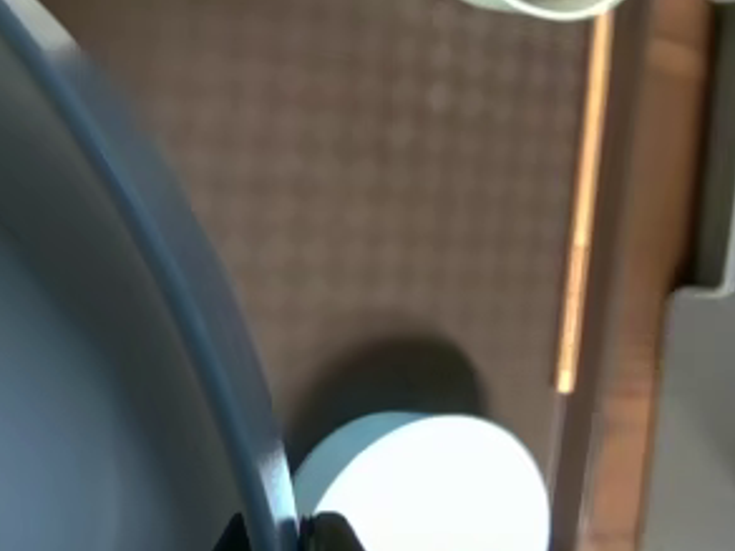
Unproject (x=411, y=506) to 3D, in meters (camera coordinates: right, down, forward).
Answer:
(0.019, 0.105, 0.377)

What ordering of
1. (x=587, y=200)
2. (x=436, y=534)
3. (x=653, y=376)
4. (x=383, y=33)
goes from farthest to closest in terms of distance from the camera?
(x=653, y=376)
(x=587, y=200)
(x=436, y=534)
(x=383, y=33)

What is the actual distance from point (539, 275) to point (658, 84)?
0.118 meters

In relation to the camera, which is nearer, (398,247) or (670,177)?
(398,247)

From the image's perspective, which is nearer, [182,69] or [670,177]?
[182,69]

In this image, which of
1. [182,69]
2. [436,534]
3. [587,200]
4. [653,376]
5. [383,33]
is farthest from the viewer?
[653,376]

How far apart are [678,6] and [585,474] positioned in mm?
244

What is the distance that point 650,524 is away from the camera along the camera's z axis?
46.7 centimetres

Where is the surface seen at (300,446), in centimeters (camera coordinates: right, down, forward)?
(-3.0, 7.4, 35.3)

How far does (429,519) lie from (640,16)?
265mm

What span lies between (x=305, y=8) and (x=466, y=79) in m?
0.084

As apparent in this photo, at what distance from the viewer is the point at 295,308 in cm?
34.4

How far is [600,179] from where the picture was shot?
41.6 centimetres

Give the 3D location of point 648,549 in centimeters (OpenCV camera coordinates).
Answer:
(15.2, 15.0, 46.7)

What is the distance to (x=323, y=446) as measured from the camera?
13.88 inches

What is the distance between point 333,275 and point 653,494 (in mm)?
237

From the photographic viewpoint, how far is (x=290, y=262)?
0.340 m

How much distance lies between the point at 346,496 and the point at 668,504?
200mm

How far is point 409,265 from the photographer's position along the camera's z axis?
1.213 ft

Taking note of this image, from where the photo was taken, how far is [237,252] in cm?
32.7

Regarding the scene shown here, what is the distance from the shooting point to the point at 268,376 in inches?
13.46

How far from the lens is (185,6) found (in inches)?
11.95

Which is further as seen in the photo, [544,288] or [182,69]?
[544,288]
